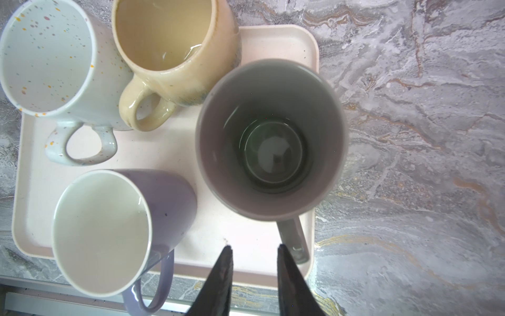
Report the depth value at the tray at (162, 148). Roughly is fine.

22cm

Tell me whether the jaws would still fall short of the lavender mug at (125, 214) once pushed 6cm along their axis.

Yes

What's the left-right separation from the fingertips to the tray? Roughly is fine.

Left: 11cm

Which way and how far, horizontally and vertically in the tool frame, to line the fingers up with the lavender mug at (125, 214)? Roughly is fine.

Left: 14cm, down: 6cm

